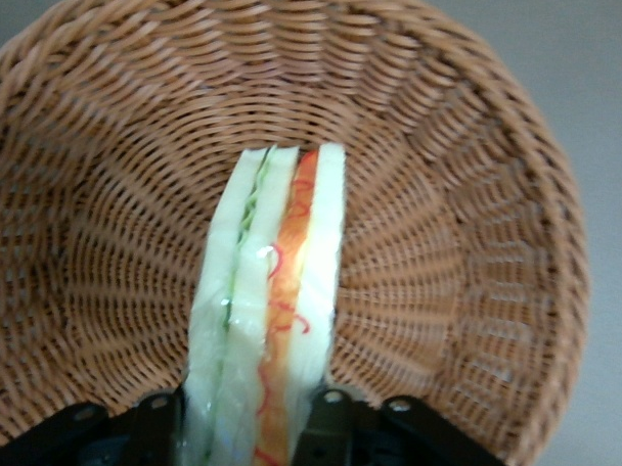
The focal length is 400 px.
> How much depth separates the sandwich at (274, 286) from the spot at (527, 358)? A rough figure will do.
5 cm.
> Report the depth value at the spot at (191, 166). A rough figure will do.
20 cm.
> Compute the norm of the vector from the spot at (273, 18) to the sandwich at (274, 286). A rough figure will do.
11 cm.
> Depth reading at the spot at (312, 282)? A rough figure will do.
14 cm.
